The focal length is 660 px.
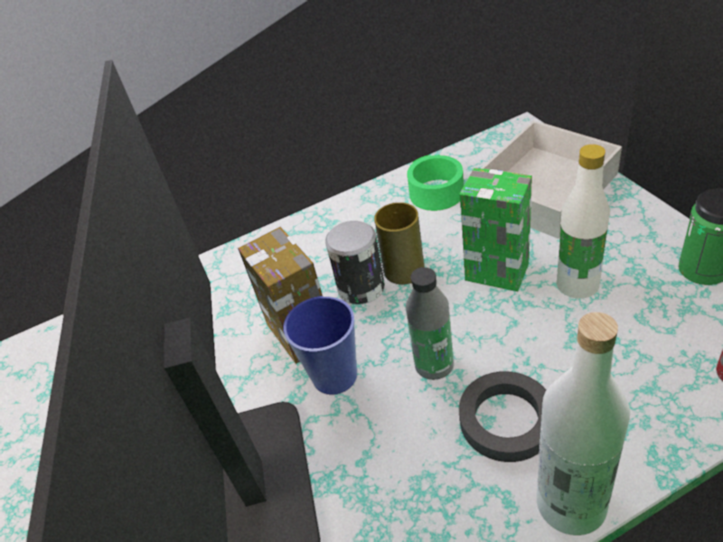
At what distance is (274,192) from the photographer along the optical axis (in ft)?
8.81

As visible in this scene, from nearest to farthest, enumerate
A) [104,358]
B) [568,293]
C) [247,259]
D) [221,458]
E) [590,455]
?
[104,358] < [590,455] < [221,458] < [247,259] < [568,293]

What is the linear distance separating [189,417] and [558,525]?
1.322 feet

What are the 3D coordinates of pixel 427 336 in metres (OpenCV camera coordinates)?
(0.082, 0.081, 0.814)

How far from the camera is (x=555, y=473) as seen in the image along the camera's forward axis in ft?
2.10

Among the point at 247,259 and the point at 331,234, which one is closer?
the point at 247,259

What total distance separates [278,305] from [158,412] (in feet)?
1.04

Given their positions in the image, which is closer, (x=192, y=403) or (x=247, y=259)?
(x=192, y=403)

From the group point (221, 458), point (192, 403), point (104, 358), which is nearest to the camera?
point (104, 358)

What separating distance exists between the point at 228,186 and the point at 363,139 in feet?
2.02

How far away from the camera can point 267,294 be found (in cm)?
85.1

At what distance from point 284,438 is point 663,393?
1.553ft

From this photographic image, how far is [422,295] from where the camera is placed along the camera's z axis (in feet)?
2.57

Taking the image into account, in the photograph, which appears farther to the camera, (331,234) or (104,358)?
(331,234)

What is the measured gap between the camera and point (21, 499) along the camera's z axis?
0.84 meters

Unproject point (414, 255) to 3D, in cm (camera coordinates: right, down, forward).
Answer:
(7.8, -2.3, 97.5)

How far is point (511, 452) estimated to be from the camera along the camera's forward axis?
0.76 m

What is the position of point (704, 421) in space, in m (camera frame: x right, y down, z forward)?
(0.403, 0.177, 0.778)

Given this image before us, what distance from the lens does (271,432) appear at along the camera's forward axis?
846 millimetres

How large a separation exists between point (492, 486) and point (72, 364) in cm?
51.9

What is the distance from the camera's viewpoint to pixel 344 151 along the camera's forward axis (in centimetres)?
282.2

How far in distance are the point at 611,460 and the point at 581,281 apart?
13.99 inches

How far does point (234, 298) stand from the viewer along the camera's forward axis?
1.04m
